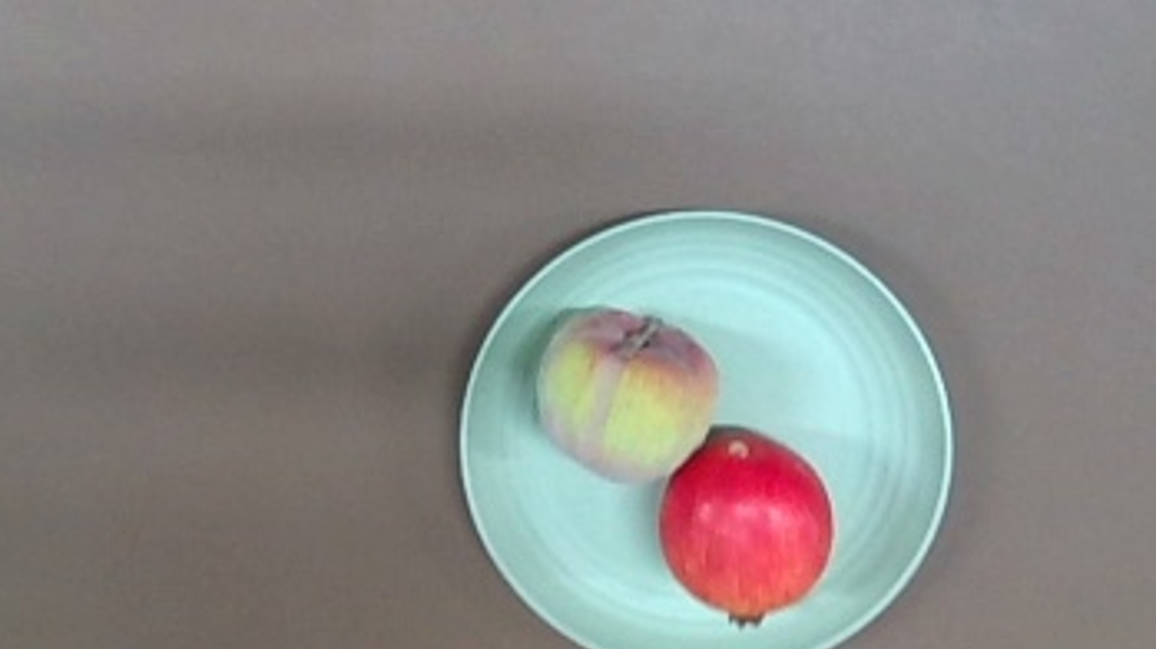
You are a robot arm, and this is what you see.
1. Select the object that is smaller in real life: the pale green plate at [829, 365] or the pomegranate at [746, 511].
the pomegranate
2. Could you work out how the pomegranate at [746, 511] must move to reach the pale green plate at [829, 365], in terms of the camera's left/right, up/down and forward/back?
4.6 cm to the right, 5.9 cm up, 4.7 cm forward
